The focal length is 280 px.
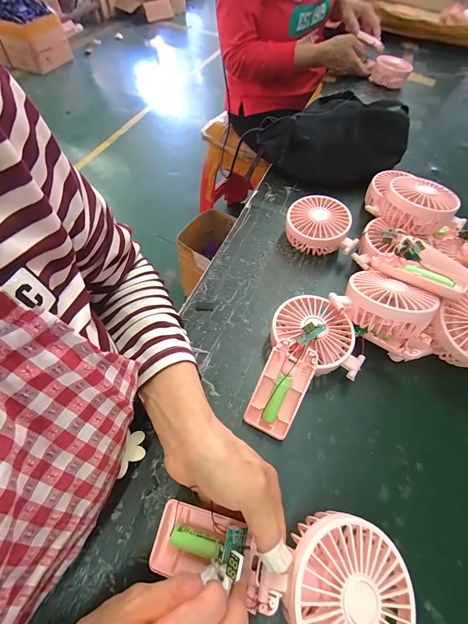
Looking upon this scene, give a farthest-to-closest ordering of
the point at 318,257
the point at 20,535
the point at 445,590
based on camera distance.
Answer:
the point at 318,257, the point at 445,590, the point at 20,535

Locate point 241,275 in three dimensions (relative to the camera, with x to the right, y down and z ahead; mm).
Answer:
(10, -52, 401)

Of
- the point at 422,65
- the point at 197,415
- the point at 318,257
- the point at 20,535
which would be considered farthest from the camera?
the point at 422,65

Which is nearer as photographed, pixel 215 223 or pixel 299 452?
pixel 299 452

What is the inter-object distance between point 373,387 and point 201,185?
1094 mm

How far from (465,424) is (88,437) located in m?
0.36

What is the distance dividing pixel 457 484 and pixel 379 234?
28.9 cm

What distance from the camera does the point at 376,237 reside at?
0.38 meters

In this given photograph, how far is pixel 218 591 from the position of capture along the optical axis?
0.550 ft

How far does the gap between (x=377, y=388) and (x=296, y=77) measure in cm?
83.4

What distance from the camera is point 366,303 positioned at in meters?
0.29

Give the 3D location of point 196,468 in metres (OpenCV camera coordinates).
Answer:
(-0.026, 0.109, 0.198)

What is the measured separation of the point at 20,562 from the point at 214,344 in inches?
9.16

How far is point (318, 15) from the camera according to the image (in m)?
0.72

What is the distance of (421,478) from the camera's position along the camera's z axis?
0.28 meters

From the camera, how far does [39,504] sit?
160mm

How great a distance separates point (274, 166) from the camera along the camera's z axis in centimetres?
50.4

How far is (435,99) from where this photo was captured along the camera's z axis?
28.27 inches

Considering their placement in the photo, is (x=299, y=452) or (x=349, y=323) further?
(x=349, y=323)

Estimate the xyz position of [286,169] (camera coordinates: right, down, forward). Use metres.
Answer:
(0.094, -0.257, 0.513)

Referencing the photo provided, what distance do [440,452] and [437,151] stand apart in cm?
61.1

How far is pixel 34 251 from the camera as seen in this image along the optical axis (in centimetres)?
15.6

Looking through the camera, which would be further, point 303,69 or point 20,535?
point 303,69
